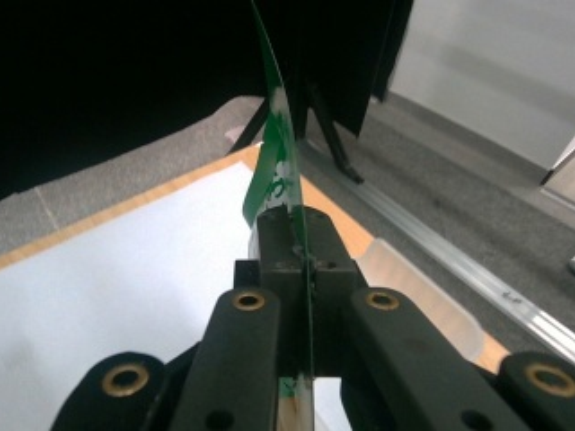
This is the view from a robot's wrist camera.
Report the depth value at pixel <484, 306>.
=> Its depth is about 1.209m.
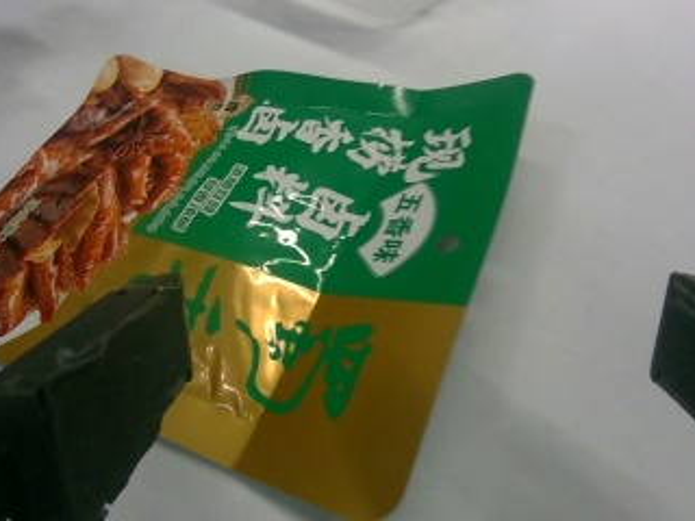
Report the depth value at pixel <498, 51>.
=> Its depth is about 0.246m.
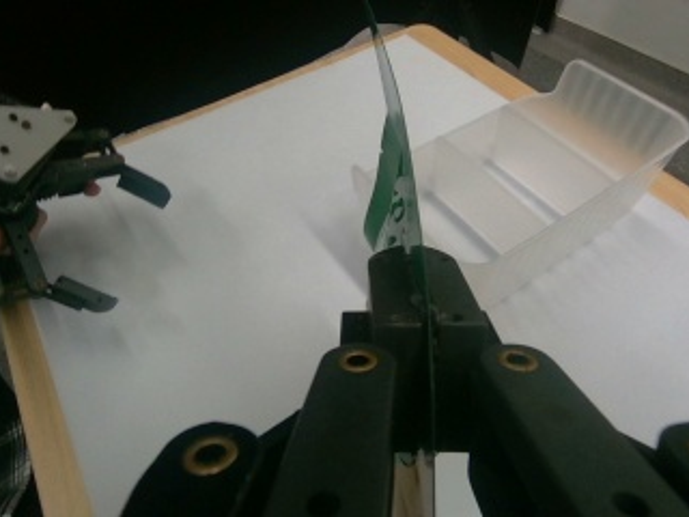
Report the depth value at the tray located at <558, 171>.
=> Its depth is about 0.406m.
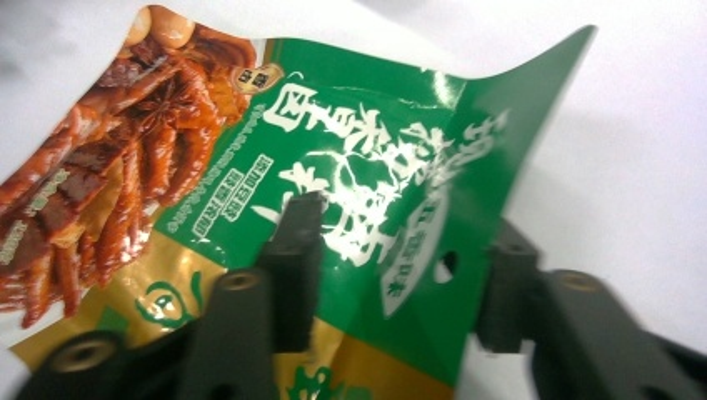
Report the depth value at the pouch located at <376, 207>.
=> Its depth is about 0.124m.
